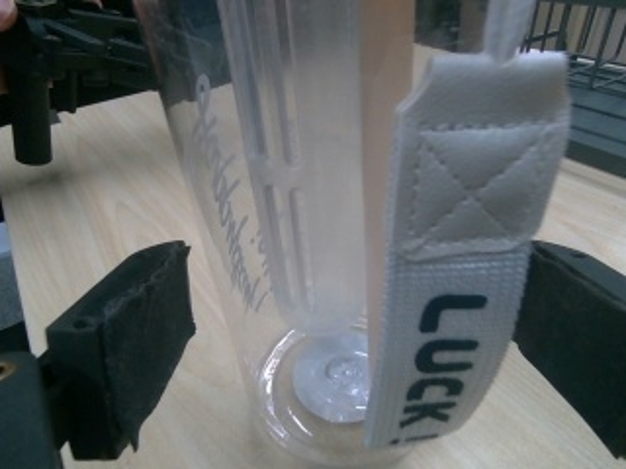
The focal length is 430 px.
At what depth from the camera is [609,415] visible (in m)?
0.07

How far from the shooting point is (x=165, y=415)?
0.16 meters

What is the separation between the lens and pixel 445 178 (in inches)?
2.53

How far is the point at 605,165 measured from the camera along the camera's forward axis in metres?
0.28

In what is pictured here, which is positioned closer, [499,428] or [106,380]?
[106,380]

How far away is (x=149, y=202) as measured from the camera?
0.28 m

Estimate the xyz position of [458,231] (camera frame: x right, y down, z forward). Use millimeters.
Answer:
(24, 0, 70)

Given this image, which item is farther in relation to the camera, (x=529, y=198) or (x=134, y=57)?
(x=134, y=57)

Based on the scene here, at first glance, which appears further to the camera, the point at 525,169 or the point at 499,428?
the point at 499,428

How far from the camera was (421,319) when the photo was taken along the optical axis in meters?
0.08

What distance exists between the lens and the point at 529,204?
0.223 feet

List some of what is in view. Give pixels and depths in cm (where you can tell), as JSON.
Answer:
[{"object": "white carry strap", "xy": [458, 255], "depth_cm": 7.3}, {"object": "bottle", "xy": [292, 196]}]

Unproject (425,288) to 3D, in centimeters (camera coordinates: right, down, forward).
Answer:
(2.0, 1.0, 7.5)

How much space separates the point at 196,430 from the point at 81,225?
0.561 feet

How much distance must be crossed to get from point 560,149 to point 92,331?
74 millimetres

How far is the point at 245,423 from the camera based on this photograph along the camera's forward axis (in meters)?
0.15

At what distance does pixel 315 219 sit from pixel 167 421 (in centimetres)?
11.4

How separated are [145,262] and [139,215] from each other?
0.20 meters
